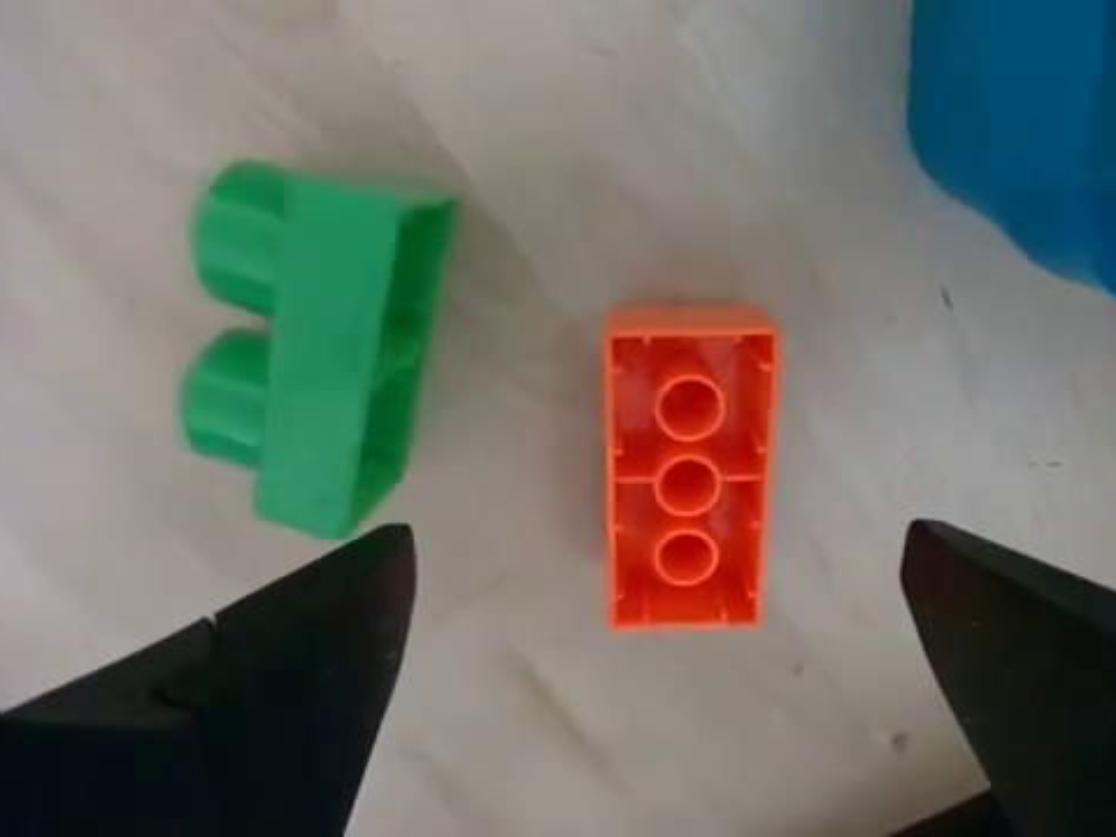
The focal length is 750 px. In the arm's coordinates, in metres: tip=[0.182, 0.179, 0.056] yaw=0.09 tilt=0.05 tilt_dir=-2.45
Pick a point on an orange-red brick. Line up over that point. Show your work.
Orange-red brick: pixel (687, 473)
Where the gripper would land: (647, 431)
Error right in the image: about 0.009 m
Error up in the image: about -0.010 m
Image right, in the arm's axes = (cos(yaw), sin(yaw)) = (cos(0.09), sin(0.09)) = (0.996, 0.090)
Image up, in the arm's axes = (-sin(yaw), cos(yaw)) = (-0.090, 0.996)
Move = error right * image right + error up * image up = 0.009 * (0.996, 0.090) + (-0.010) * (-0.090, 0.996) = (0.010, -0.009) m
Goal = tip + move = (0.182, 0.179) + (0.010, -0.009) = (0.192, 0.170) m
Length of the move = sqrt(0.010^2 + (-0.009)^2) = 0.013 m
Lined up before moving (within 0.02 m)? 0.013 < 0.02, so yes
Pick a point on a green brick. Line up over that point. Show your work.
Green brick: pixel (315, 349)
Where the gripper would land: (647, 431)
Error right in the image: about -0.058 m
Error up in the image: about 0.020 m
Image right, in the arm's axes = (cos(yaw), sin(yaw)) = (cos(0.09), sin(0.09)) = (0.996, 0.090)
Image up, in the arm's axes = (-sin(yaw), cos(yaw)) = (-0.090, 0.996)
Move = error right * image right + error up * image up = -0.058 * (0.996, 0.090) + 0.020 * (-0.090, 0.996) = (-0.060, 0.015) m
Goal = tip + move = (0.182, 0.179) + (-0.060, 0.015) = (0.122, 0.194) m
Length of the move = sqrt((-0.060)^2 + 0.015^2) = 0.062 m
Lined up before moving (within 0.02 m)? 0.062 >= 0.02, so no
